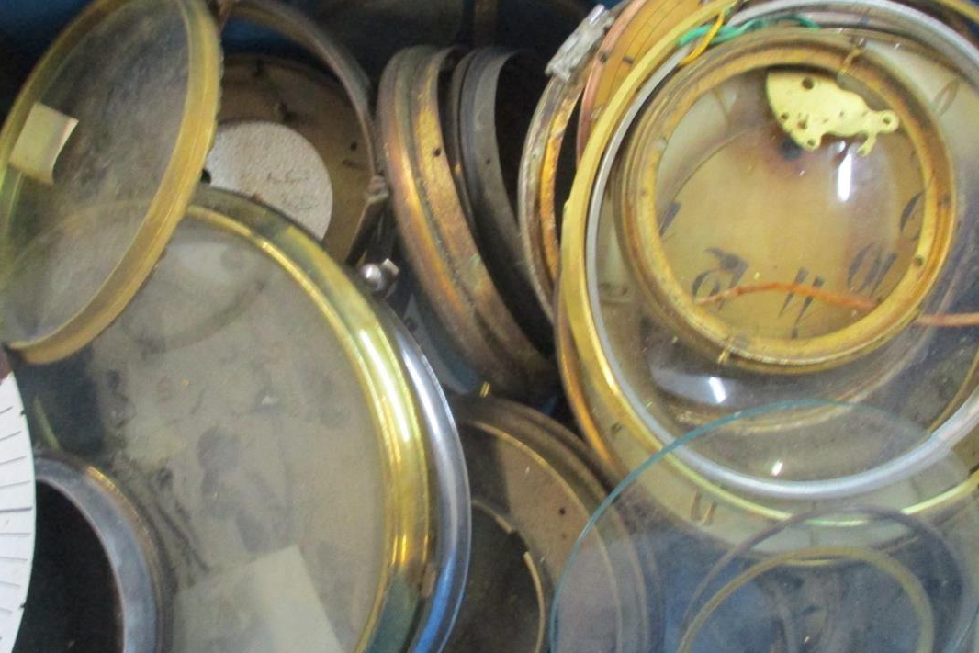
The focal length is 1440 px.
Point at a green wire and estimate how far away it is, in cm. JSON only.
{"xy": [745, 28], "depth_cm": 50.4}
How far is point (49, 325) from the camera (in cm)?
54.5
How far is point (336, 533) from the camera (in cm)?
51.1
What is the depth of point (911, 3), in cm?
51.1
